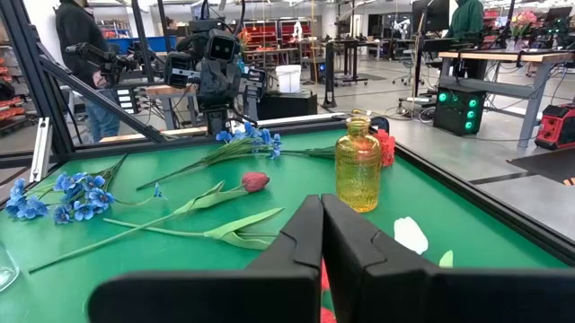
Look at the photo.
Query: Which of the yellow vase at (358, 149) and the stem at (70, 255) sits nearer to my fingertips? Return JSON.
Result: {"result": "yellow vase"}
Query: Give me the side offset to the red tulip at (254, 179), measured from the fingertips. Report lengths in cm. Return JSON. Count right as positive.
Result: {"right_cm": -6.0}
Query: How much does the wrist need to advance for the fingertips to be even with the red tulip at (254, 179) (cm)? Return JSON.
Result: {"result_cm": 34.2}
